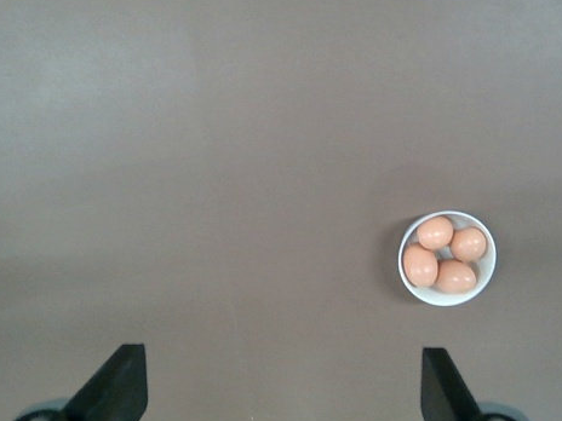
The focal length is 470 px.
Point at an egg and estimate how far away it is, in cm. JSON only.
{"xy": [419, 263], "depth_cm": 56.8}
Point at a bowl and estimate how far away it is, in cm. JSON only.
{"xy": [463, 220], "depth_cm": 58.8}
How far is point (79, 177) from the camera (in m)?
0.587
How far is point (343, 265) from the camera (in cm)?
61.2
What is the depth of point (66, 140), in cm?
57.9
